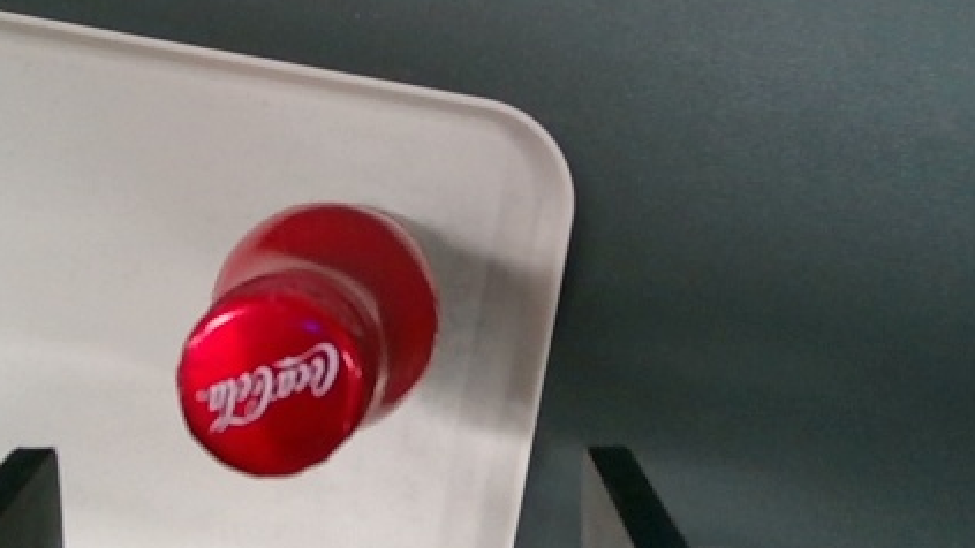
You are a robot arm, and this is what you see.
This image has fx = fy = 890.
In this image, how far are the gripper's fingertips from the coke bottle located at (303, 344)? -> About 4.2 centimetres straight-line.
